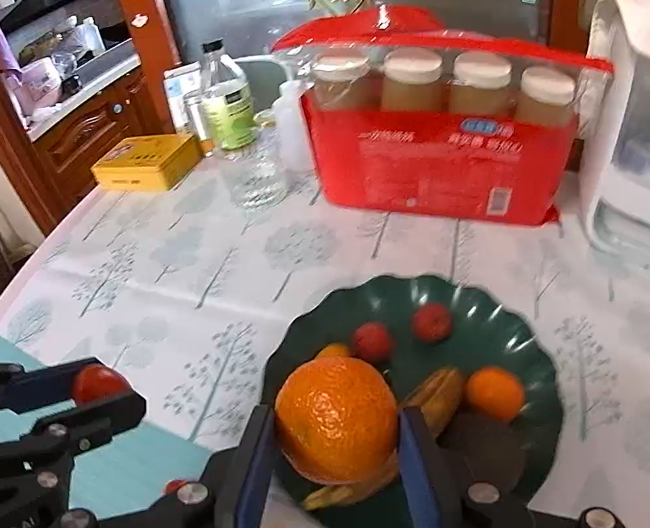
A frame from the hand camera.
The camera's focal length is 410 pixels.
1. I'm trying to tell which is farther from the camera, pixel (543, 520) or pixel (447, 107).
pixel (447, 107)
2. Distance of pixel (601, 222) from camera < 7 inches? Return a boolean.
False
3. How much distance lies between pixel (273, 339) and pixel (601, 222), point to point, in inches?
15.2
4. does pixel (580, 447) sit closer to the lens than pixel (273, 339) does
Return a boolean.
True
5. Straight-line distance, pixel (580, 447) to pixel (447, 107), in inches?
13.0
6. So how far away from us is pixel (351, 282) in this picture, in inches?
16.0
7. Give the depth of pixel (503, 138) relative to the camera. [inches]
13.9
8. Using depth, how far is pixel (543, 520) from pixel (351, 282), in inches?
13.6
